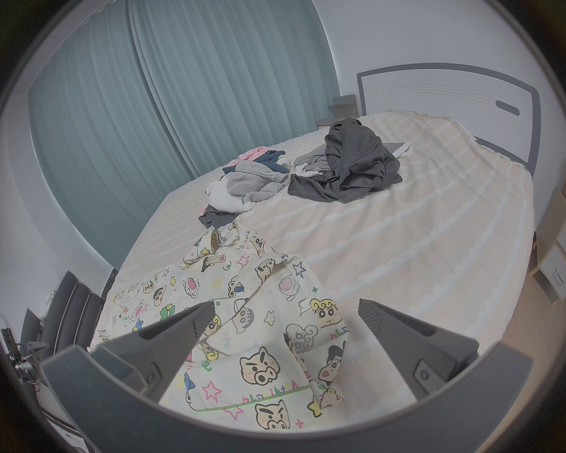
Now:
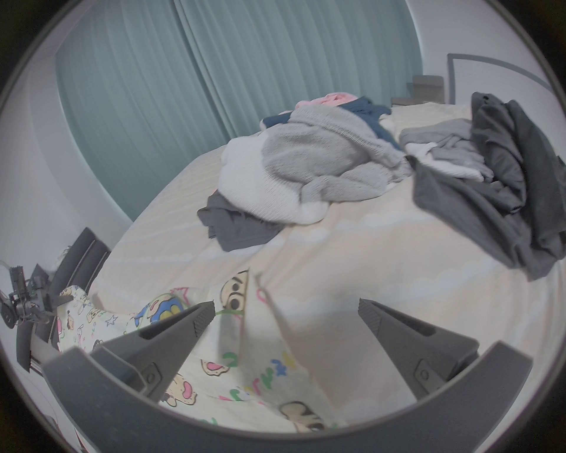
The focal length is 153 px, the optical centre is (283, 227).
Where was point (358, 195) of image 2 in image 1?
[265, 196]
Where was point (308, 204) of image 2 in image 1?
[246, 203]
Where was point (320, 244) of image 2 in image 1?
[251, 215]
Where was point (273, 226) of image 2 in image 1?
[234, 214]
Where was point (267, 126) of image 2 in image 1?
[225, 172]
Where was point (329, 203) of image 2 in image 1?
[255, 202]
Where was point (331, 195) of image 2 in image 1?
[254, 198]
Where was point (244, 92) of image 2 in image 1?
[200, 137]
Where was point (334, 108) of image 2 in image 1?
[252, 162]
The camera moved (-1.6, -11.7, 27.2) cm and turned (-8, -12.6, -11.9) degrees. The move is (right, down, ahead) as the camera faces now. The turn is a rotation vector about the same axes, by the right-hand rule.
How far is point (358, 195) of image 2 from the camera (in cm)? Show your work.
Same point in image 1: (265, 196)
Lens distortion: too large to triangulate
Depth by eye ≈ 16.9 cm
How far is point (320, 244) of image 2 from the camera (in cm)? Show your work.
Same point in image 1: (251, 215)
Lens distortion: small
With the camera's turn undone = (251, 215) rotated by (8, 12.6, 11.9) degrees = (290, 191)
Parallax in y = 191 − 244 = -53 px
Pixels from centre = 191 − 227 = -36 px
Depth = (focal length × move down − pixels from centre × move ahead) / parallax = (153 × (-11.7) − (-36) × 27.2) / (-53) = (-1790.1 − (-979.2)) / (-53) = -810.9 / (-53) = 15.3 cm
